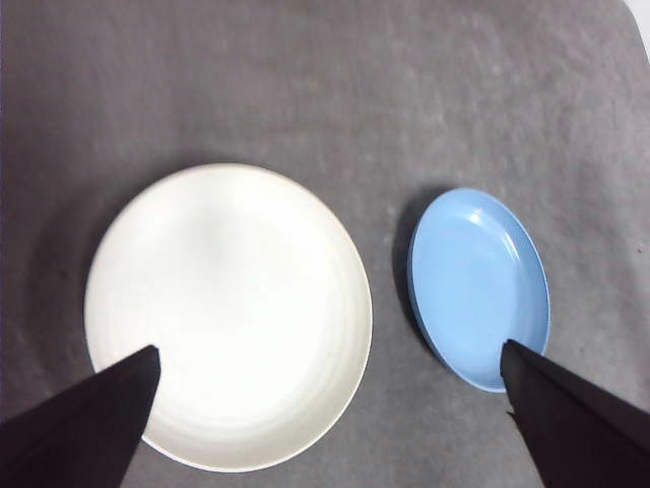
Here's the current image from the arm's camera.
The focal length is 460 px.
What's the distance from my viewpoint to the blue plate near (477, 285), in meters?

0.478 meters

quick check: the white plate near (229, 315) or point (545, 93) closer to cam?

the white plate near (229, 315)

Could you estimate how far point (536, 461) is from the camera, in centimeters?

10.6 centimeters

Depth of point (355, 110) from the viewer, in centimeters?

44.9 centimeters

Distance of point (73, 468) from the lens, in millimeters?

88 millimeters

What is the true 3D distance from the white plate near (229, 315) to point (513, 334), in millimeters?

312 millimeters

